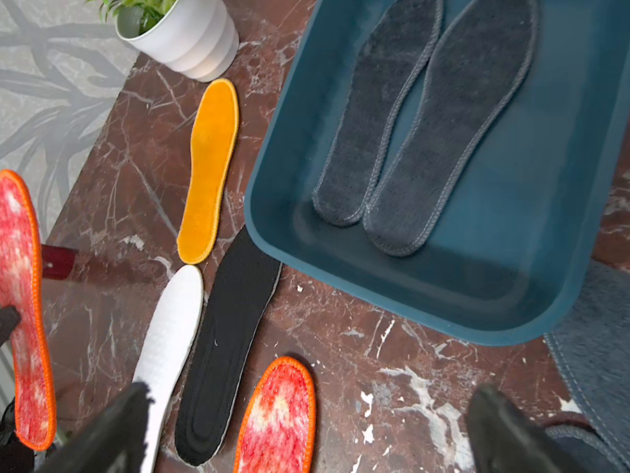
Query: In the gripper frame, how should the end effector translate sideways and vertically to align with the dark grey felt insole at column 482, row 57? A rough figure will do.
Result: right 15 centimeters and up 5 centimeters
